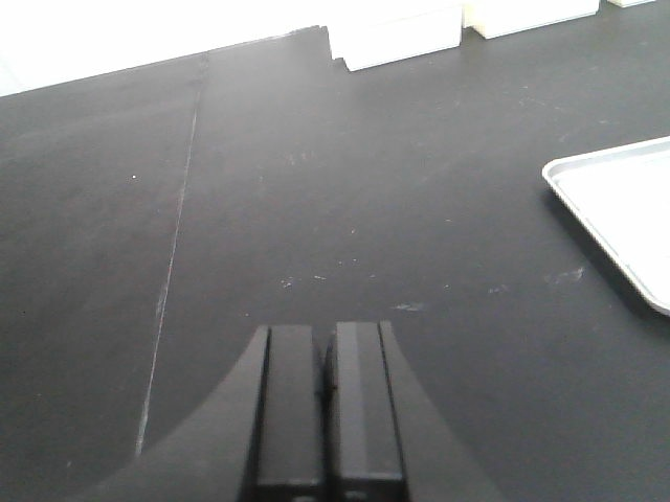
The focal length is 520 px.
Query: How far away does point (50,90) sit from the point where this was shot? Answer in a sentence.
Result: From the viewpoint of this photo, point (50,90) is 73.7 centimeters away.
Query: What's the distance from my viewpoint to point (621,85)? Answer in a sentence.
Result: Point (621,85) appears at a camera distance of 45.0 centimeters.
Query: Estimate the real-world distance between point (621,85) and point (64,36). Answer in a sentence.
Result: Point (621,85) and point (64,36) are 69.1 centimeters apart.
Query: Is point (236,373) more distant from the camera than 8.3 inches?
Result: no
